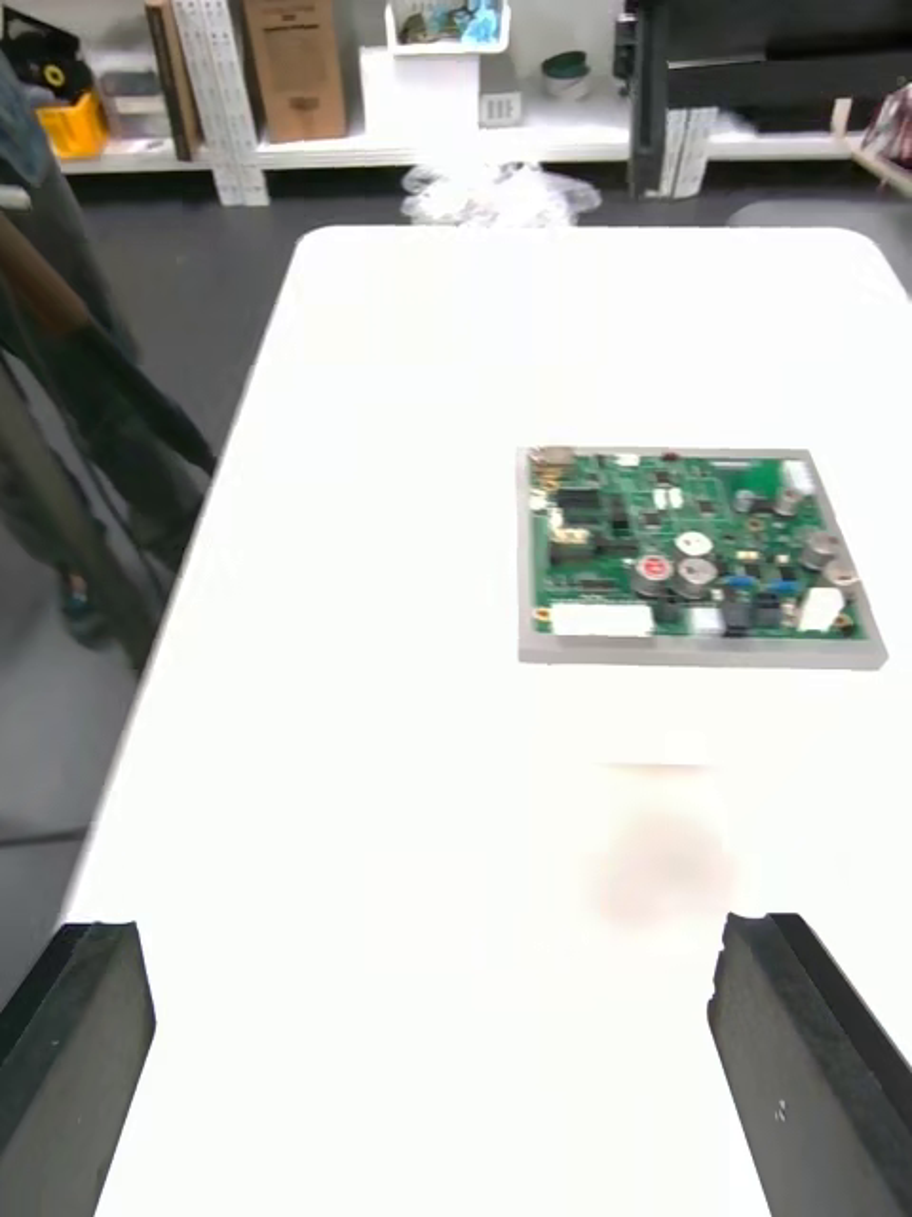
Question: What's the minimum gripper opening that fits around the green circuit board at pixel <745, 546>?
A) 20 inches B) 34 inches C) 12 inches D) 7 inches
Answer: D

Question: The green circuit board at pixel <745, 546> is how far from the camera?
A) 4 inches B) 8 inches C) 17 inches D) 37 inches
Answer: C

